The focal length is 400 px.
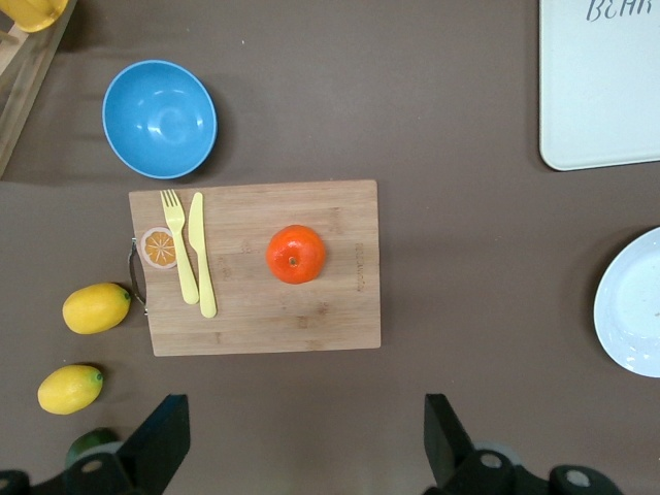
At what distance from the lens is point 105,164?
1.749 ft

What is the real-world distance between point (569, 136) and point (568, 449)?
472 millimetres

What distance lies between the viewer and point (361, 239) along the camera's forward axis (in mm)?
537

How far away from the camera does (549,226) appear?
0.548m

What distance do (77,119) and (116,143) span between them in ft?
0.314

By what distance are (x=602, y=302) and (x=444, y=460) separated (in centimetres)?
54.3

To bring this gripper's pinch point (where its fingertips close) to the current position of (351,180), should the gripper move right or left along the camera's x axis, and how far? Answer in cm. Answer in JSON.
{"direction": "right", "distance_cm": 3.4}

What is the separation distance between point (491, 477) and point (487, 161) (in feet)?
1.628

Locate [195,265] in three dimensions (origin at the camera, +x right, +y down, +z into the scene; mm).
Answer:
(-188, 19, 544)

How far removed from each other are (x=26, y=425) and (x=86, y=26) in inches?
23.17

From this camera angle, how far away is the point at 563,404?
0.602 m

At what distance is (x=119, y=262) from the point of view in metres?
0.560

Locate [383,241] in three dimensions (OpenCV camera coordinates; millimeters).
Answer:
(69, -14, 552)

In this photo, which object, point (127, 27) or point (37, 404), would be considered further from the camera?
point (37, 404)

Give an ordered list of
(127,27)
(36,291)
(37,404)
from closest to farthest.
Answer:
(127,27)
(36,291)
(37,404)

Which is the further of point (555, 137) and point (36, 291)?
point (36, 291)

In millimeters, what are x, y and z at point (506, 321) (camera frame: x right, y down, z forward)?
(251, 100, 576)

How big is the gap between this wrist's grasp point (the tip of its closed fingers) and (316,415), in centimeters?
48.1

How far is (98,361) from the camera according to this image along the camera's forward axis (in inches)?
23.32

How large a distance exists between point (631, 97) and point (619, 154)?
0.233 ft

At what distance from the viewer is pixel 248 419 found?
609mm

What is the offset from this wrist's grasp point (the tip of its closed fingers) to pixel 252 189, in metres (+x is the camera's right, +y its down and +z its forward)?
(-0.096, -0.144, 0.360)

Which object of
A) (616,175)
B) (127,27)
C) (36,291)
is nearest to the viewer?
(127,27)

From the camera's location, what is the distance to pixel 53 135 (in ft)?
1.726

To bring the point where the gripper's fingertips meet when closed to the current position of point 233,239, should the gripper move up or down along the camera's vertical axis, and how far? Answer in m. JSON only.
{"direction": "up", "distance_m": 0.078}

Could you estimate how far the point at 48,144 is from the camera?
528 mm

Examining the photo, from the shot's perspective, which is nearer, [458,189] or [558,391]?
[458,189]
